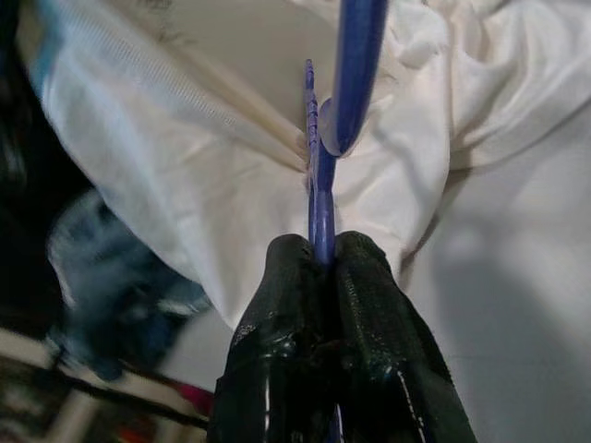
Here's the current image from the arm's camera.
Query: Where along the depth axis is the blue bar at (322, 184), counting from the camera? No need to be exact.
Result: 10 cm
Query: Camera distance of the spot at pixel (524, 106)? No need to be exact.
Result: 20 cm
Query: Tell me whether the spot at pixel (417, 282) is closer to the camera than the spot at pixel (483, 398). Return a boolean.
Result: false
